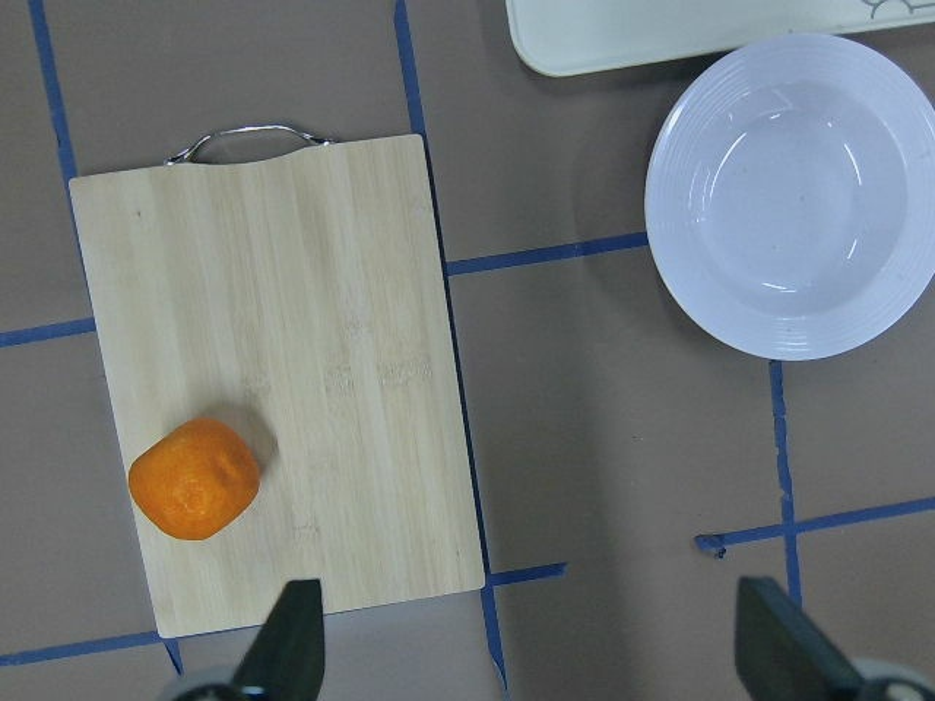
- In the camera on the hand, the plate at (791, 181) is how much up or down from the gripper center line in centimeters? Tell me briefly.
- Around 14 cm up, I think.
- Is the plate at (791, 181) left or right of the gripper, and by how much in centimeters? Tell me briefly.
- My estimate is 22 cm right.
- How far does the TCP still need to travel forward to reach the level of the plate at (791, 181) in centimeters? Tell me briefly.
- About 35 cm.
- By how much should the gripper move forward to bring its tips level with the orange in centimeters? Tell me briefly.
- Still 25 cm.
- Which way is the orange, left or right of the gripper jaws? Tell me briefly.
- That's left.
